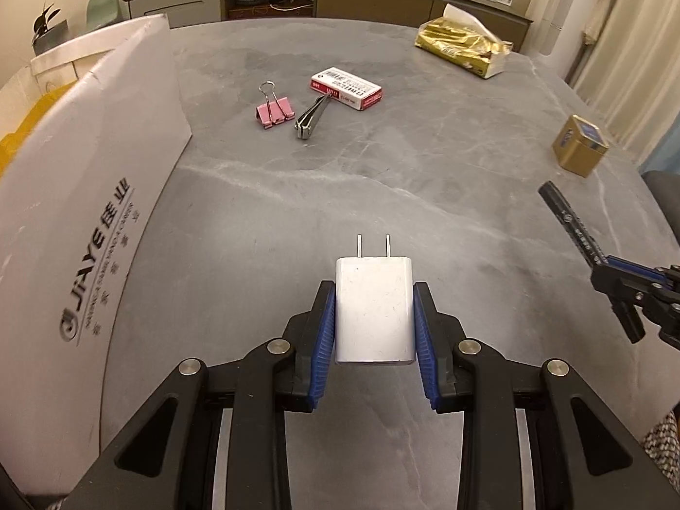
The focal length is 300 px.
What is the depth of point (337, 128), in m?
0.267
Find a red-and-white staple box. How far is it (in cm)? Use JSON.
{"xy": [347, 88], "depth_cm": 28.6}
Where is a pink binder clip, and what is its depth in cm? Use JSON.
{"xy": [275, 112], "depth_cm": 25.6}
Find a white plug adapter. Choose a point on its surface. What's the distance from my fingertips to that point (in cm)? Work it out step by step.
Where the fingertips would meet: at (372, 290), depth: about 13.1 cm
White plug adapter: at (374, 311), depth: about 10.7 cm
Ahead = object depth - fingertip depth = 10.7 - 13.1 = -2.4 cm
Right of the fingertips: about 0.1 cm
Down from the fingertips: about 0.2 cm
Total distance = sqrt(ahead^2 + right^2 + down^2) = sqrt((-2.4)^2 + 0.1^2 + 0.2^2) = 2.4 cm
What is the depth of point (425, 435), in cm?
12.7
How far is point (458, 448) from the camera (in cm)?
12.3
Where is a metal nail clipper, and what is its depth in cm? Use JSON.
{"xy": [311, 119], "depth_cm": 25.3}
